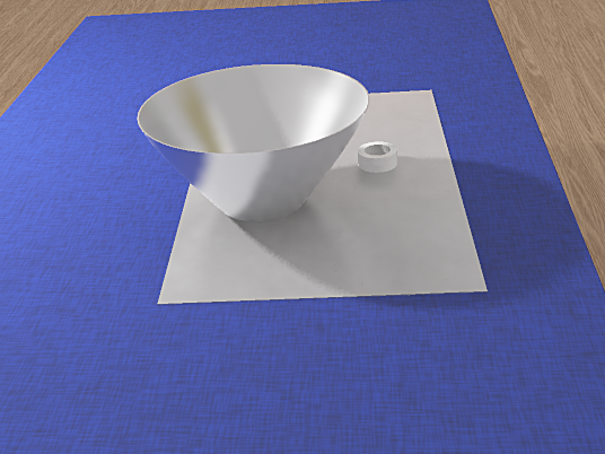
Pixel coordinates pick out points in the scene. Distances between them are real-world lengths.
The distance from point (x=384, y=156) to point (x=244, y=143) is 171 mm.
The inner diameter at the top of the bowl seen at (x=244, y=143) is 254 mm.
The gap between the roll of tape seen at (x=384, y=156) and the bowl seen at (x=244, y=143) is 61 mm.
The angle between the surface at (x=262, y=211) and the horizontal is 53°.
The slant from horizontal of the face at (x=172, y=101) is 63°.
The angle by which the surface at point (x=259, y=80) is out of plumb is 28°.
